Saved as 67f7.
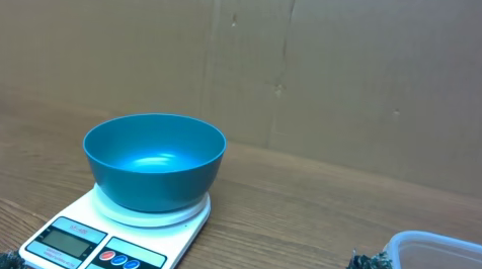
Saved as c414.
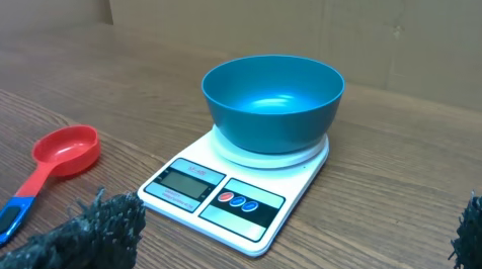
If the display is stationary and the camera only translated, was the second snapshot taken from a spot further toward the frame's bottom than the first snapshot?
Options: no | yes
yes
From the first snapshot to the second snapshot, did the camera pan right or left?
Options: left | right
left
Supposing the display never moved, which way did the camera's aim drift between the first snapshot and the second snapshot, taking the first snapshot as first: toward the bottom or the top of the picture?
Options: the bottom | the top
the bottom
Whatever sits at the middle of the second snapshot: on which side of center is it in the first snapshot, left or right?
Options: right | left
left
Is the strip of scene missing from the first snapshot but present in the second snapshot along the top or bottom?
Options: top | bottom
bottom
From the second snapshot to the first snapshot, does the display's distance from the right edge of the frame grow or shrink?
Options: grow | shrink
grow
